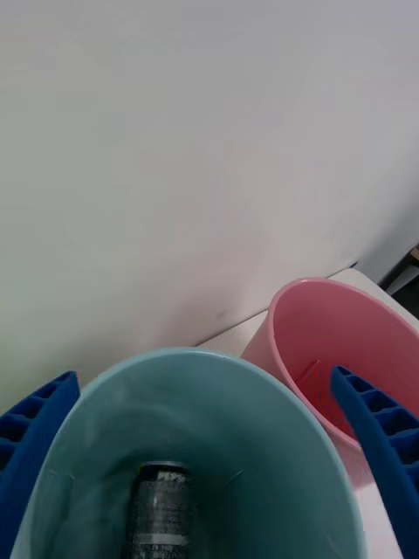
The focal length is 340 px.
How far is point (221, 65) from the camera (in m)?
0.22
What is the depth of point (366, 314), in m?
0.34
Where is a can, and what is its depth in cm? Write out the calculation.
Position in the image: (161, 511)
Edges: (128, 507), (194, 515)
Size in pixels = sqrt((194 - 128)^2 + (515 - 507)^2) = 66 px
True size: about 5.5 cm
Depth = focal length * true size / size in pixels = 340 * 5.5 / 66 = 28.3 cm
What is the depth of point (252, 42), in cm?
22.2
